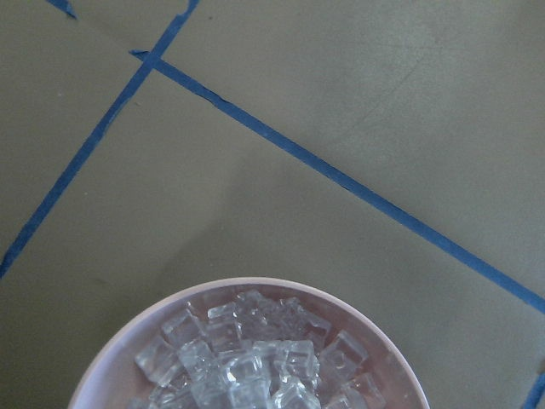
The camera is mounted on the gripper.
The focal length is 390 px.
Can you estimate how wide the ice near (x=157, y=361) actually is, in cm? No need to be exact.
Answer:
Approximately 3 centimeters.
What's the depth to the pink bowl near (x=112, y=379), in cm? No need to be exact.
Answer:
Roughly 24 centimeters from the viewpoint.
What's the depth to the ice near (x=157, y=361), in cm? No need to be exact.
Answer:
26 centimeters from the camera.
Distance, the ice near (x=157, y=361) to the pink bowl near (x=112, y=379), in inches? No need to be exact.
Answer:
Close to 1 inch.
